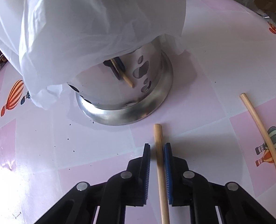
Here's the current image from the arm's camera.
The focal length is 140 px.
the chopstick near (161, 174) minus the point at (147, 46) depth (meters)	0.034
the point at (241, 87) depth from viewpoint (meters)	0.135
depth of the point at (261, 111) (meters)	0.120
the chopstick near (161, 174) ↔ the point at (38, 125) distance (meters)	0.175
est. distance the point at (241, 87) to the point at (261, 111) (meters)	0.038
